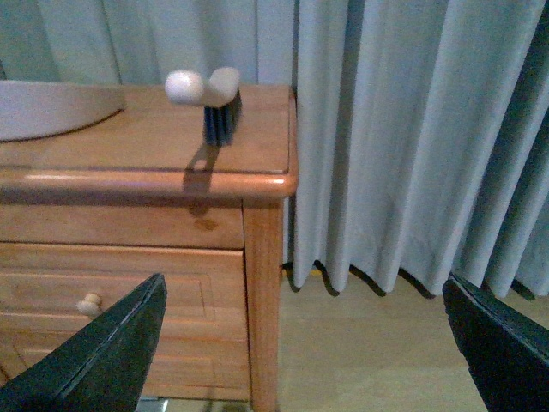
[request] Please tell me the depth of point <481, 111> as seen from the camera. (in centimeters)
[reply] 63.0 cm
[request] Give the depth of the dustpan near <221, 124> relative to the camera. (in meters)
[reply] 0.383 m
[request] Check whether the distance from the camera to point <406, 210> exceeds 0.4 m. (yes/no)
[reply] yes
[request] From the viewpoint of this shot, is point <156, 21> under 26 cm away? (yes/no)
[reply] no
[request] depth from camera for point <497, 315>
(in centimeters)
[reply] 8.0 cm
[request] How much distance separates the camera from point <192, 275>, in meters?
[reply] 0.392 m
